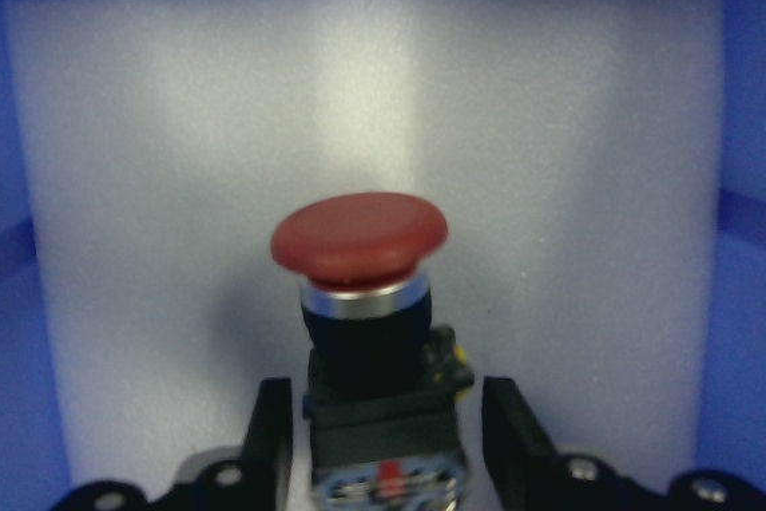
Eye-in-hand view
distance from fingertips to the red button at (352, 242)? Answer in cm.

Roughly 5.8 cm

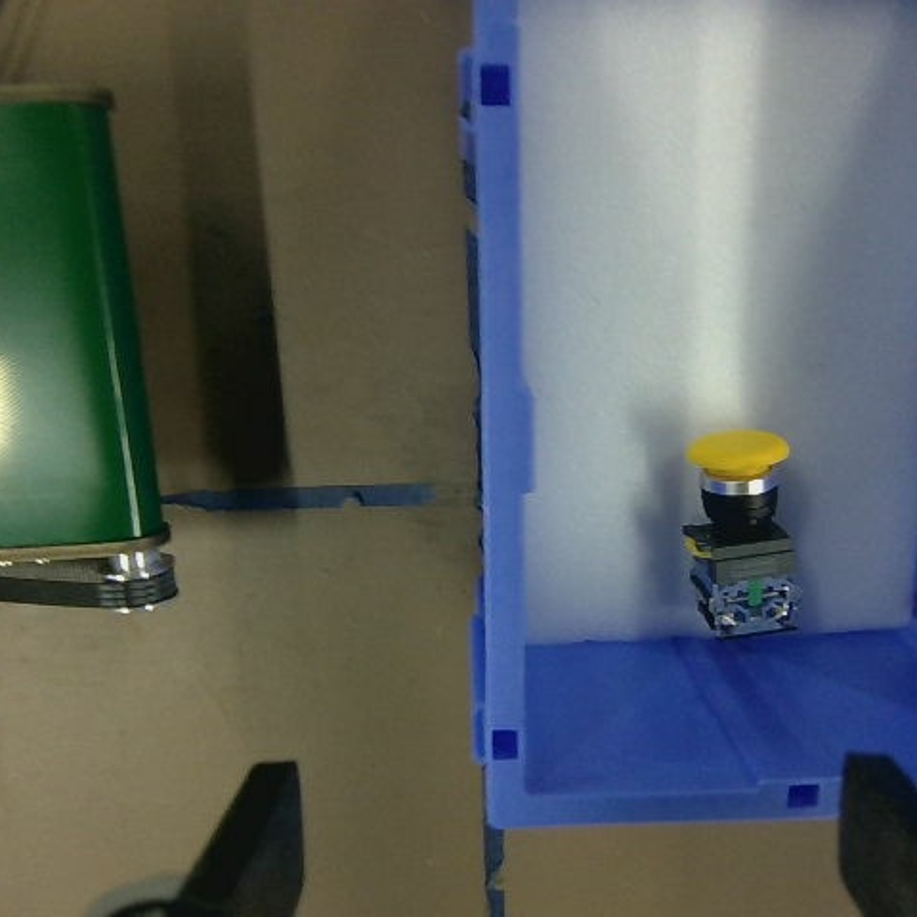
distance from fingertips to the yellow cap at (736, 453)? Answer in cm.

Roughly 20.6 cm

